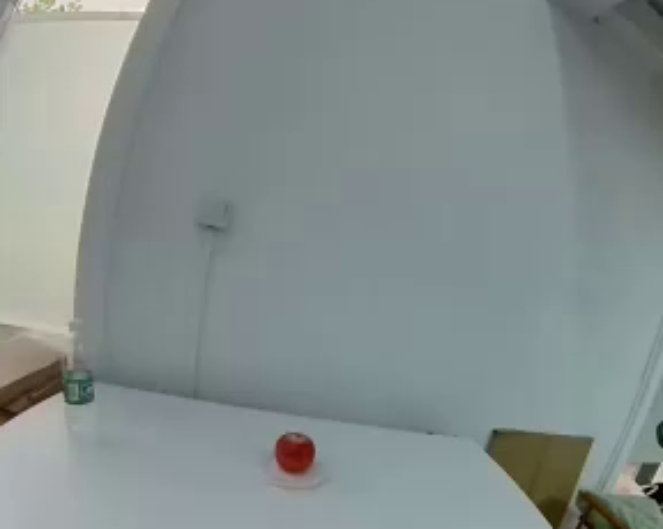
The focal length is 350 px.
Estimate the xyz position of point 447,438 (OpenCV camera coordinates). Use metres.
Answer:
(0.319, 0.479, 0.849)

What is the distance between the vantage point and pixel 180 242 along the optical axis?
94.3cm

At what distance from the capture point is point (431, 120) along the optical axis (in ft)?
3.405

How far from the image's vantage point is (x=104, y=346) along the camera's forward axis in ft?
2.953

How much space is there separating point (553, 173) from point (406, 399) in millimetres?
934

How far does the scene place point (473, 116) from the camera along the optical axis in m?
1.055

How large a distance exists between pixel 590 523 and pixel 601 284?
3.303 feet

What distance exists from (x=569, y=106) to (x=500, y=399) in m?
1.112

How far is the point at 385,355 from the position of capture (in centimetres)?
101.1

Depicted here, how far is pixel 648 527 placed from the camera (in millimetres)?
670

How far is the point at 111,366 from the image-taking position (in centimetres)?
90.3

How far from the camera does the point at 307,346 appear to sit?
0.981 m

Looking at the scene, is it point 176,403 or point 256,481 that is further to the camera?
point 176,403

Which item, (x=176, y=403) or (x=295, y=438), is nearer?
(x=295, y=438)

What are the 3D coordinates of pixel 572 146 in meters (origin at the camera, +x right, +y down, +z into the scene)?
(0.820, -0.488, 1.111)

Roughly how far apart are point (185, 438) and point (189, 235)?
511 millimetres

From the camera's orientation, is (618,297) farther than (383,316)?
Yes

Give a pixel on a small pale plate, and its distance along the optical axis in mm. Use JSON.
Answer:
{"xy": [295, 481], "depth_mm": 560}
